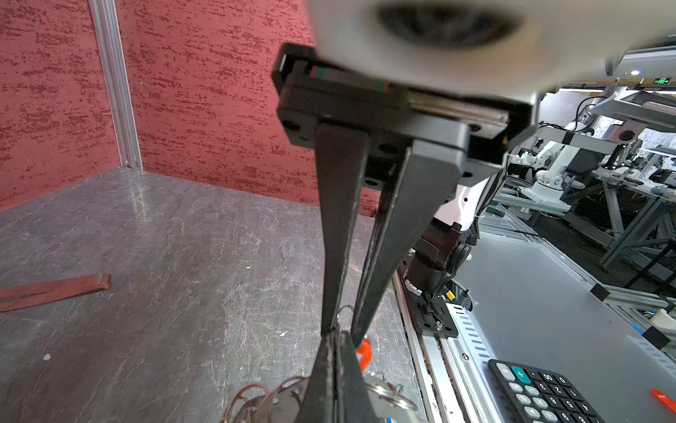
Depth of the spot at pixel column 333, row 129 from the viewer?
8.6 cm
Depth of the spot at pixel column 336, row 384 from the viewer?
7.0 cm
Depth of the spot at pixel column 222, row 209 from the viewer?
55.9 cm
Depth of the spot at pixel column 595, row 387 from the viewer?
35.7 cm
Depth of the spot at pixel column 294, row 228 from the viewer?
55.2 cm
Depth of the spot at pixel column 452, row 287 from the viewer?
48.3 cm
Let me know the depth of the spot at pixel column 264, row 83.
60.5 cm
